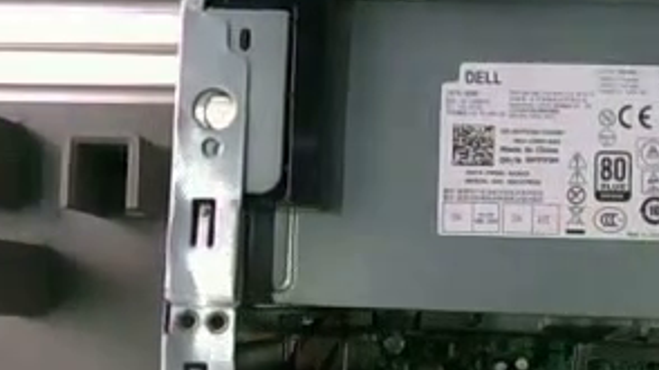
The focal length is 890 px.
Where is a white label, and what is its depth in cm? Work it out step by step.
Position in the image: (588, 153)
Edge pixels: (597, 237), (601, 65)
Span in the image = √((601 - 597)² + (237 - 65)²) = 172 px
True span ≈ 4.2 cm
Depth = focal length × true span / span in the image = 890 × 4.2 / 172 = 21.7 cm
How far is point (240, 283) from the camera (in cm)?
20.6
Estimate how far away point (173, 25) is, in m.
0.382
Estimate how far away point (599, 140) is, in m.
0.215
